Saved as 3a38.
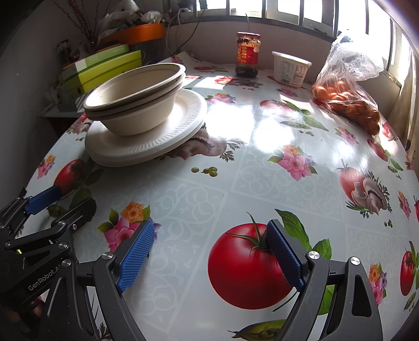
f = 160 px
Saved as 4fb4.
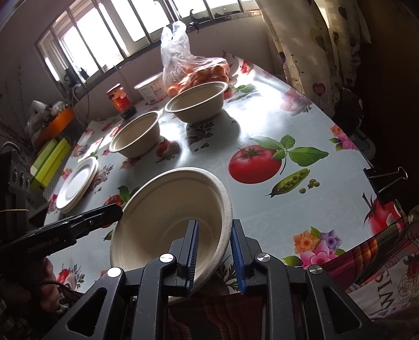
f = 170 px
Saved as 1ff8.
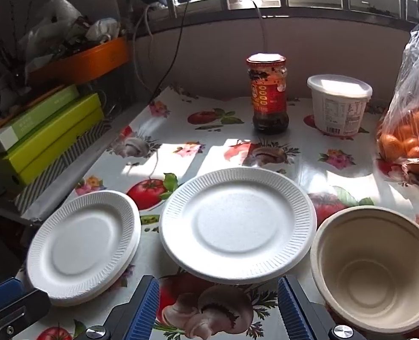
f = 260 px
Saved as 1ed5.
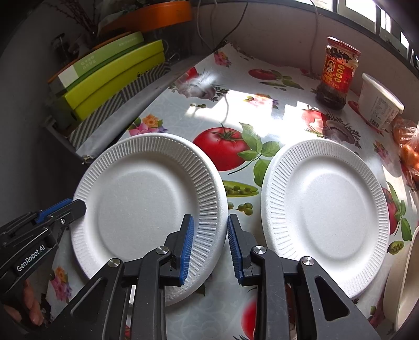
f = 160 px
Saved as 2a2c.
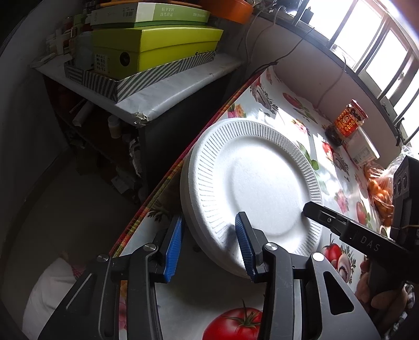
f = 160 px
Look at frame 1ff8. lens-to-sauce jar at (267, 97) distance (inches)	16.5
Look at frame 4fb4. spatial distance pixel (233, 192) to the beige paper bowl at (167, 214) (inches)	3.1
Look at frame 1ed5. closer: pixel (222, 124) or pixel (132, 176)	pixel (132, 176)
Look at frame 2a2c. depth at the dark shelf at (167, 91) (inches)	9.2
